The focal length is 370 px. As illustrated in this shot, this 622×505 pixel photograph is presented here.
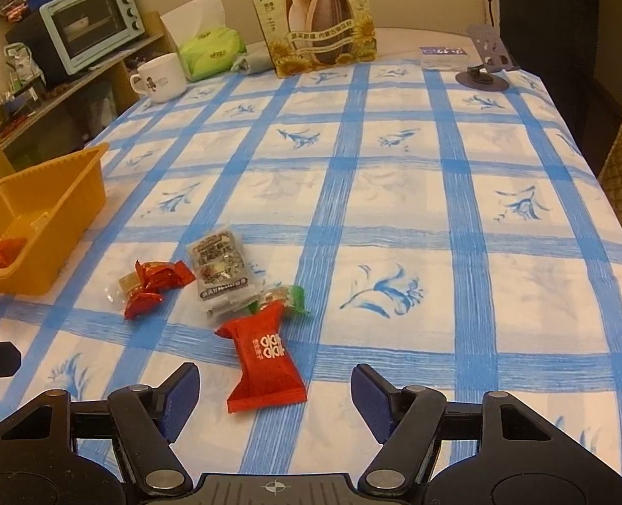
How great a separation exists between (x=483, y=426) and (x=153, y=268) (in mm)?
273

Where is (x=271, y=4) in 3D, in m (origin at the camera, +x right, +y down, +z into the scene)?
(-0.053, -0.407, 0.515)

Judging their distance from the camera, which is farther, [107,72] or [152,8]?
[152,8]

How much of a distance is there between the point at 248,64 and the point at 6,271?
55.3cm

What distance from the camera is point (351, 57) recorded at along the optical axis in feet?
2.02

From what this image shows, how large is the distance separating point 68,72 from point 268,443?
1.32 m

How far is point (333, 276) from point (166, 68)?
1.893 ft

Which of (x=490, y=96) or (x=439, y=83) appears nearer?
(x=490, y=96)

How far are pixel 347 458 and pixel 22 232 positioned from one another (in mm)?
522

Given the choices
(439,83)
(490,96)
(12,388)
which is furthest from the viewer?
(439,83)

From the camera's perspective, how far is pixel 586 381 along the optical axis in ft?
0.61

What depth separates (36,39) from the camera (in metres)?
0.87

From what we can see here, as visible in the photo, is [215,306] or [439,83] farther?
[439,83]

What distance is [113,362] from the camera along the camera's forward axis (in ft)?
0.83

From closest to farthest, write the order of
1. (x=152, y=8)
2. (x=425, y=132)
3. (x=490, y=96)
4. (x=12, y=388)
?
(x=12, y=388)
(x=425, y=132)
(x=490, y=96)
(x=152, y=8)

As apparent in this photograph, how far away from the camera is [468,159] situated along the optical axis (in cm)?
36.4

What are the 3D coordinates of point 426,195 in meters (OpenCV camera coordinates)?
(0.106, -0.053, 0.332)

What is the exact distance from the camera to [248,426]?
8.16 inches

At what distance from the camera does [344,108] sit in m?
0.48

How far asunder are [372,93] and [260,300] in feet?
1.27

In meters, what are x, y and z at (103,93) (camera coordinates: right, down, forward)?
(-0.753, -0.614, 1.163)

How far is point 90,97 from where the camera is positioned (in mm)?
1189

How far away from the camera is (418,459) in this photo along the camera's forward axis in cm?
6.1
